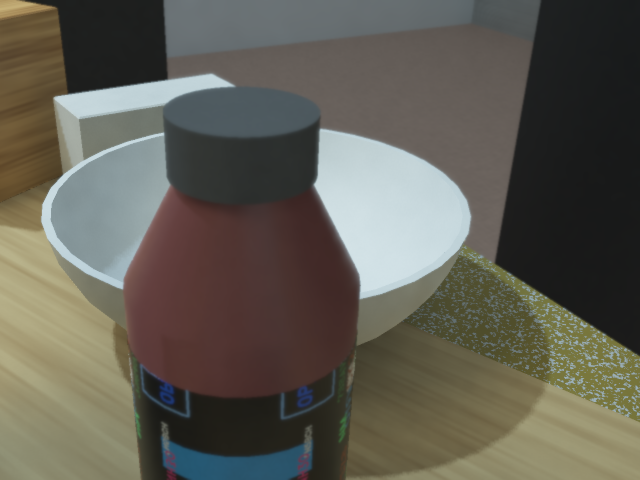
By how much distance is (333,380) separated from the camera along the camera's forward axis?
0.155m

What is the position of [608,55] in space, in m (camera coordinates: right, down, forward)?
(0.231, -0.148, 0.599)

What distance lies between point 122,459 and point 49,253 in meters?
0.137

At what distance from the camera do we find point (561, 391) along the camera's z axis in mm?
265

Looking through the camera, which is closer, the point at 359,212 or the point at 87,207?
the point at 87,207

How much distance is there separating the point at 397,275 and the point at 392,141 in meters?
2.017

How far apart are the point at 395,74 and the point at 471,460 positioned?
9.229 ft

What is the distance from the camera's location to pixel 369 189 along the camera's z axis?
33.7cm

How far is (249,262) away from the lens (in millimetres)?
139

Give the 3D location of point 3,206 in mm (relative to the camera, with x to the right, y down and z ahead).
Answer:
(-158, -17, 374)

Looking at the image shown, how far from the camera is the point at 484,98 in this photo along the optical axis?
2.713 m

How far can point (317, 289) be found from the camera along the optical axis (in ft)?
0.476

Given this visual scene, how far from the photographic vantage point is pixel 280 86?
2737mm

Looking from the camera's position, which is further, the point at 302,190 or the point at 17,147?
the point at 17,147

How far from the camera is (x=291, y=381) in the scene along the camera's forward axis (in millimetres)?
146

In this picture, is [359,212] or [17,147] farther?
[17,147]

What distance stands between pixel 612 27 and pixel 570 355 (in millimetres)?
396
